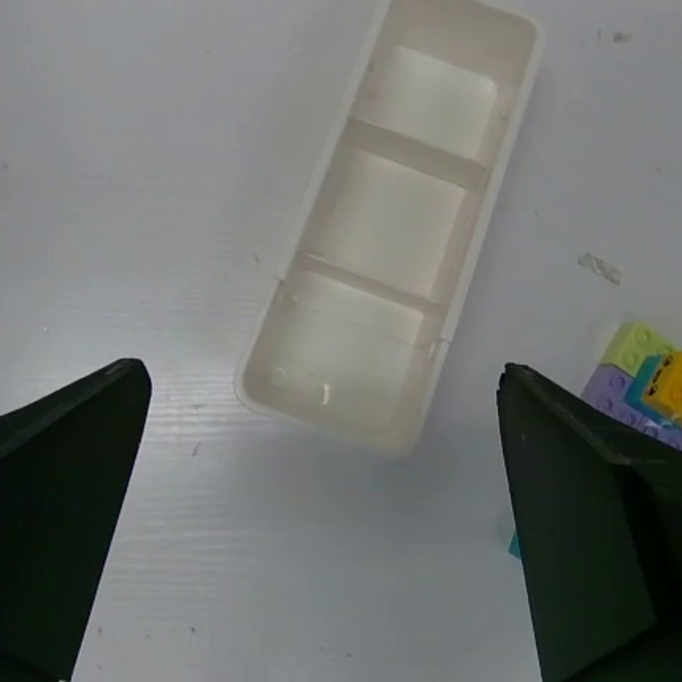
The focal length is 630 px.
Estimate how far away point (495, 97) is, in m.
0.414
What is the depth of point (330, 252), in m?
0.388
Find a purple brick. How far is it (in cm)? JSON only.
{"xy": [608, 387], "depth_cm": 37.0}
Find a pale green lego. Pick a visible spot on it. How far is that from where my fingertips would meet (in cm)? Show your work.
Where the fingertips would meet: pixel (312, 377), depth ~ 14.9 cm
Pale green lego: pixel (635, 341), depth ~ 37.5 cm
Forward = object depth - fingertip depth = 37.5 - 14.9 = 22.6 cm
Right of the fingertips ~ 18.6 cm
Down from the fingertips ~ 0.4 cm
Total distance = sqrt(forward**2 + right**2 + down**2) = sqrt(22.6**2 + 18.6**2 + 0.4**2) = 29.3 cm
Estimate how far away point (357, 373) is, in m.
0.376
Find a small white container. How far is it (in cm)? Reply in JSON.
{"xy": [343, 360], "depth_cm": 37.7}
